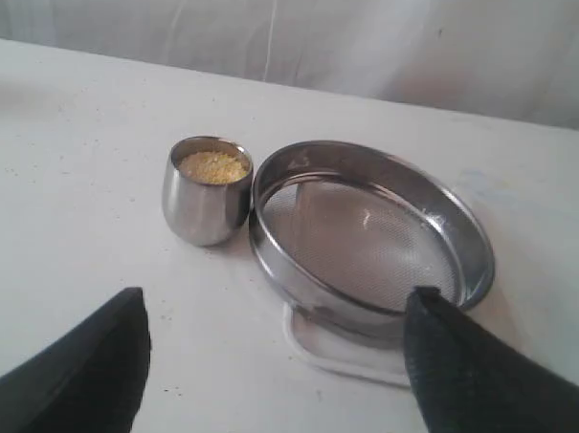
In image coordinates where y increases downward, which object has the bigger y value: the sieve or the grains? The sieve
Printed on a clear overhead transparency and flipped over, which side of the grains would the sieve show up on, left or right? Left
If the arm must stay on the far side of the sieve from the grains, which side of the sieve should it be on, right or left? Right
